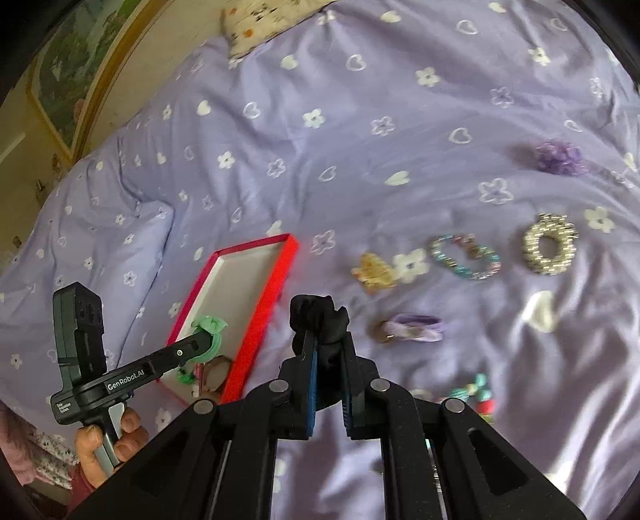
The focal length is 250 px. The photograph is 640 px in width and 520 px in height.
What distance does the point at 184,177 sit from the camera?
58.8cm

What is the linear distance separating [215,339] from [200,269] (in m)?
0.371

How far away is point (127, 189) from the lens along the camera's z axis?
67.9cm

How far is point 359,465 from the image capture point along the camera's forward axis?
14.0cm

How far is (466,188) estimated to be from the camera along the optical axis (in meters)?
0.256

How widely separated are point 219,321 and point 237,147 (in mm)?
463

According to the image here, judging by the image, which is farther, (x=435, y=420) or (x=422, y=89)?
(x=422, y=89)

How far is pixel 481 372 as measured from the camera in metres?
0.150

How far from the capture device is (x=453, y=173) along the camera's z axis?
27.9 centimetres

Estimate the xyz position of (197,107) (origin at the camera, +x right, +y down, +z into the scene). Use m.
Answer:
(-0.307, -0.404, 0.433)

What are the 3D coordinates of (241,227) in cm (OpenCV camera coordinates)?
(-18.5, -10.4, 51.2)

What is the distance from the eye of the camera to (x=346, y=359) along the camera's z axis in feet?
0.303

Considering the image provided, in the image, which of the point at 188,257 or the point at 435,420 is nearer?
the point at 435,420

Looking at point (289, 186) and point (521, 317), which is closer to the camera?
point (521, 317)

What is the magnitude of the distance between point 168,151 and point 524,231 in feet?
2.618

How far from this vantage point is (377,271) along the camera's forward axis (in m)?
0.242

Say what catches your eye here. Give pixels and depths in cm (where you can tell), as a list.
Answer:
- yellow clip (374, 271): 24.4 cm
- purple scrunchie (560, 159)
- pearly ring-shaped scrunchie (551, 249)
- blue beaded bracelet (466, 256)
- patterned pillow (256, 25)
- black scrunchie (321, 320)

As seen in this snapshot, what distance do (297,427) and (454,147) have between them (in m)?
0.399
